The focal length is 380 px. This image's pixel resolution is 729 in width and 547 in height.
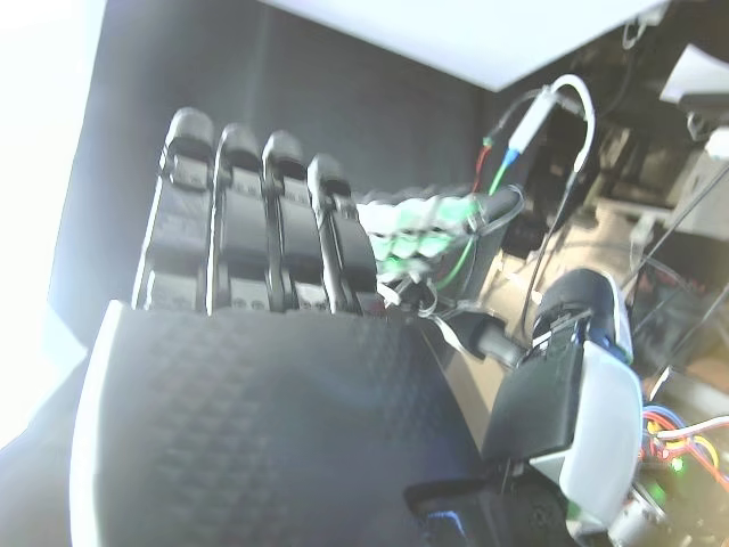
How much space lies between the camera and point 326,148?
787 mm
